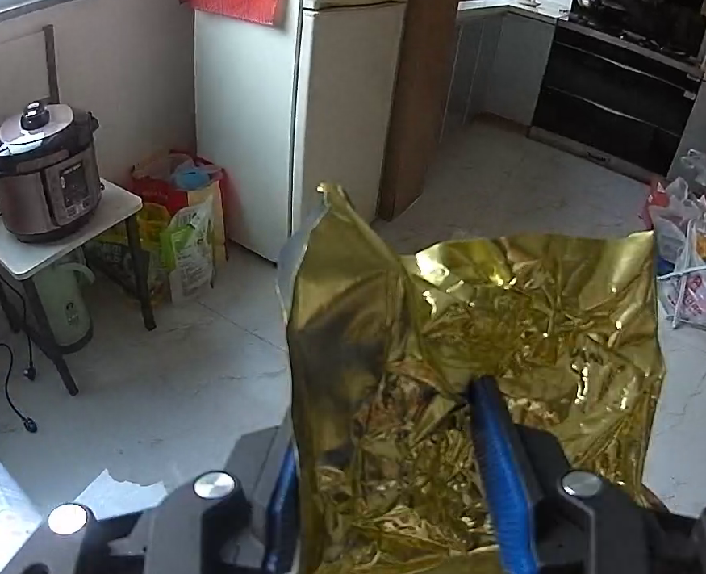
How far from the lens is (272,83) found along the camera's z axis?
1267mm

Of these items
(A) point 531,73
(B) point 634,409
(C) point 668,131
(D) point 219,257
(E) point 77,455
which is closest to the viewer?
(B) point 634,409

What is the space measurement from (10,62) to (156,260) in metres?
0.73

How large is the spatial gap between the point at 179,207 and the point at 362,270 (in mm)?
1465

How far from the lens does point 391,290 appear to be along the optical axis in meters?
0.10

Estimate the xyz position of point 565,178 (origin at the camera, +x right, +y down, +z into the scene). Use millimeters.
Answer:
(1154, -595, 2498)

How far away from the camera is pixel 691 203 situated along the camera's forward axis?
1.92 metres

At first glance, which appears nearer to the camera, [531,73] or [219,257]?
[219,257]

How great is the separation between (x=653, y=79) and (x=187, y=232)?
2.54 meters

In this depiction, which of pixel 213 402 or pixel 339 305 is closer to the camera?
pixel 339 305

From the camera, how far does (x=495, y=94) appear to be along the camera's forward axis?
285.5 centimetres

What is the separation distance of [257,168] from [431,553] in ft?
4.80

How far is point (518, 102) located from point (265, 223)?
201.6 cm

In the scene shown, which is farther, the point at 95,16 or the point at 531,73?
the point at 531,73

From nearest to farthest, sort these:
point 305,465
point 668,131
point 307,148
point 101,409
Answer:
point 305,465, point 101,409, point 307,148, point 668,131

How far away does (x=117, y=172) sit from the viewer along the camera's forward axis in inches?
58.74

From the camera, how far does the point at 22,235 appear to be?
0.96m

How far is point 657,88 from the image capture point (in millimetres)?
2263

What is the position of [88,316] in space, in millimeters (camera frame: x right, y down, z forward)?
(-803, 94, 1351)

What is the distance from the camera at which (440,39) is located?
1.65 metres

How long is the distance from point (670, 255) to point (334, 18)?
164.2 cm

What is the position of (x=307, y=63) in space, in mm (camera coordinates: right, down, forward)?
(-125, -566, 1174)

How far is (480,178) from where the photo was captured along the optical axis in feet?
7.74
